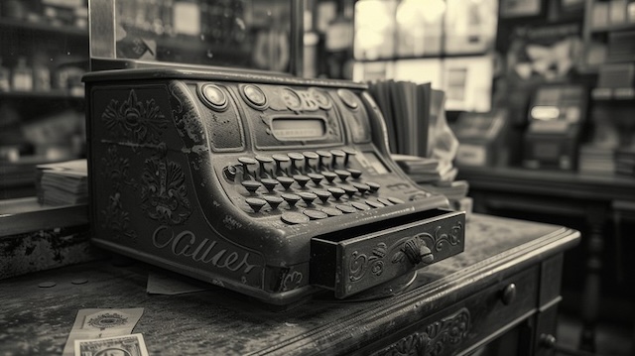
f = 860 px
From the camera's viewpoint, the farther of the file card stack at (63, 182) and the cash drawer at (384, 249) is the file card stack.
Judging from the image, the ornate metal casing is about 540 millimetres long.
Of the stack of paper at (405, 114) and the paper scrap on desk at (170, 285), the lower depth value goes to the paper scrap on desk.
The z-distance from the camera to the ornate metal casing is 1145 millimetres.
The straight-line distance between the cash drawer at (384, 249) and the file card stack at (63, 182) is 550 millimetres.
